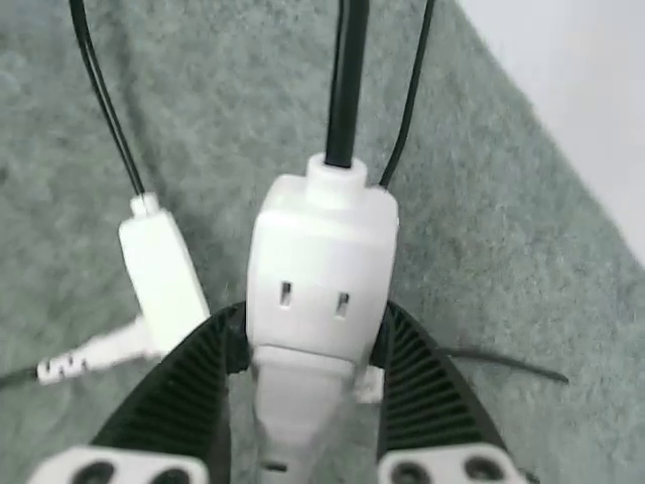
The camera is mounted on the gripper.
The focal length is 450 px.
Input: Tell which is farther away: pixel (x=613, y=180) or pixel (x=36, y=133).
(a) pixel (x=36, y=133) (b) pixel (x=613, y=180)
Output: (b)
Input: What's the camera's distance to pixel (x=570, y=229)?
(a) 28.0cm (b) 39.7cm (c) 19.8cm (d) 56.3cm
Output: (a)
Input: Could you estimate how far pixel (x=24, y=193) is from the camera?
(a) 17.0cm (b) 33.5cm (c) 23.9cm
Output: (a)
